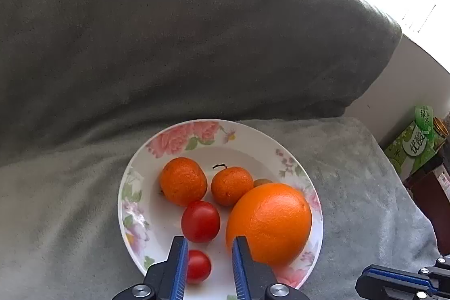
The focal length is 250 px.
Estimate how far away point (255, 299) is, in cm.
7.5
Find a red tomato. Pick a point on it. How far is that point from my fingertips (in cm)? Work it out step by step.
Where the fingertips would meet: at (210, 244), depth ≈ 13.1 cm
Red tomato: at (200, 220), depth ≈ 18.7 cm
Ahead = object depth − fingertip depth = 18.7 − 13.1 = 5.6 cm
Right of the fingertips ≈ -0.8 cm
Down from the fingertips ≈ -0.4 cm
Distance = √(ahead² + right² + down²) = √(5.6² + (-0.8)² + (-0.4)²) = 5.7 cm
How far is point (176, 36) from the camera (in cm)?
19.1
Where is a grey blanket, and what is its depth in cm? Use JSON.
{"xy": [101, 41], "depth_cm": 17.0}
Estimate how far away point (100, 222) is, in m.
0.193
